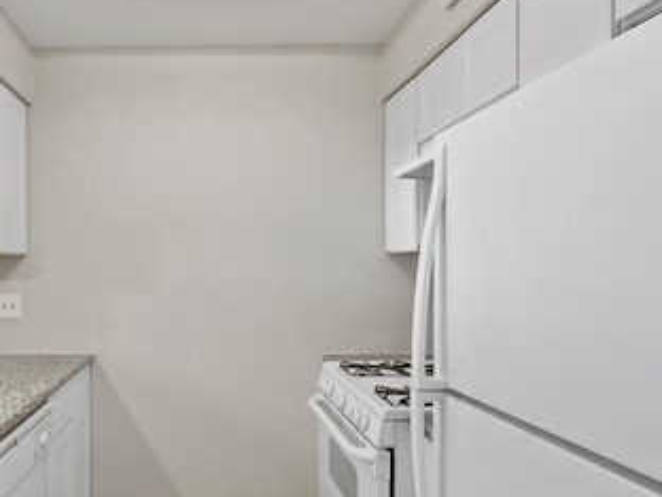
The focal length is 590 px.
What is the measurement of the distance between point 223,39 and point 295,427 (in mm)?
1942

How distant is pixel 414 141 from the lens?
2.68 m

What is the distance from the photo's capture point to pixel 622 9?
4.85 ft

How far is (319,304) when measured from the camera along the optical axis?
2999 millimetres

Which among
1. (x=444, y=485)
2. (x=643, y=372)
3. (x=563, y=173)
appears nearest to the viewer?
(x=643, y=372)

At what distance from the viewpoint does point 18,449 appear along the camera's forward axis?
61.0 inches

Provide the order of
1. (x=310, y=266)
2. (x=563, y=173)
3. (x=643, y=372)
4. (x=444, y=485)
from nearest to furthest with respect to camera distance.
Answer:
1. (x=643, y=372)
2. (x=563, y=173)
3. (x=444, y=485)
4. (x=310, y=266)

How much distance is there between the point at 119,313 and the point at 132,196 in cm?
59

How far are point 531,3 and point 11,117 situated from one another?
2101 millimetres

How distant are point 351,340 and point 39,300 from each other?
1580 millimetres

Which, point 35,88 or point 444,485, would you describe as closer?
point 444,485

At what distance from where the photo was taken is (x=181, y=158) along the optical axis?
9.48ft

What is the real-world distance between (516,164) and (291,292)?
1975 millimetres

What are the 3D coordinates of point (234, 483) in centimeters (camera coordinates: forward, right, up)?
(287, -50, -118)

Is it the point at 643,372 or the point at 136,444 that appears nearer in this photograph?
the point at 643,372

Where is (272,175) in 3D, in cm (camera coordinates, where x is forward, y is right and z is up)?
(298, -32, 37)

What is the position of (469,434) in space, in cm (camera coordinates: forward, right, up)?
(122, 25, -36)

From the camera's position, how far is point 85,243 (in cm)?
277

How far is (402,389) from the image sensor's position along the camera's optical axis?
2.11m

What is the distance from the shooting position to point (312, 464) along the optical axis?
2.95 m

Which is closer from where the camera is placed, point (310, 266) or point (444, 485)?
point (444, 485)

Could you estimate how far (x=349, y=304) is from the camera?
9.93 feet

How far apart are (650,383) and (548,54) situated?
3.81ft
